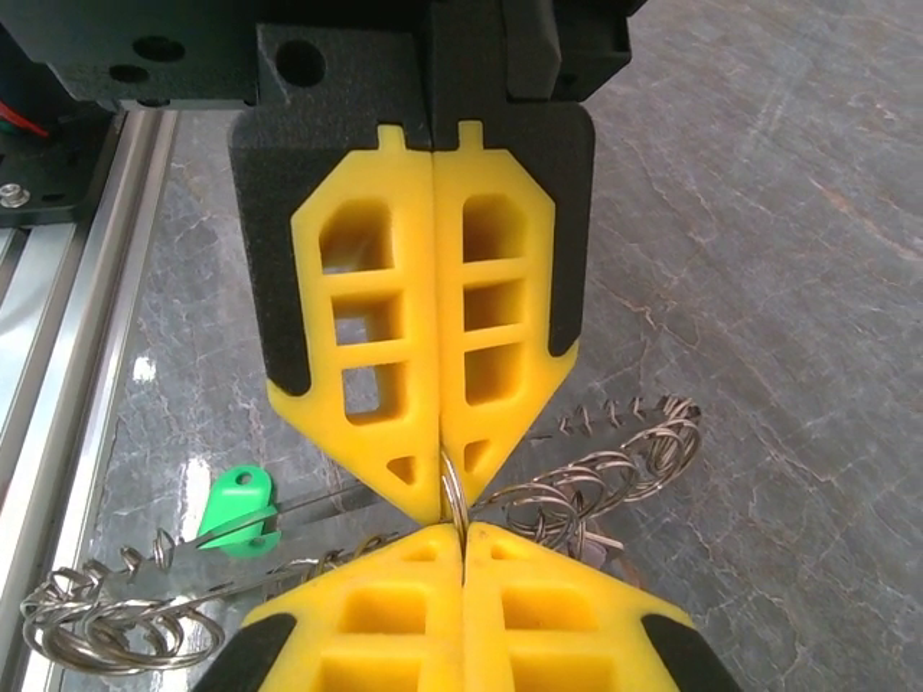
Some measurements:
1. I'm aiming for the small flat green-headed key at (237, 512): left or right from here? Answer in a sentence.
That's left.
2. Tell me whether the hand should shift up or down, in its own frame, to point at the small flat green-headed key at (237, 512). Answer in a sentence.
Move the gripper down.
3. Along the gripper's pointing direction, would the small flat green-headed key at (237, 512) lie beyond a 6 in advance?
no
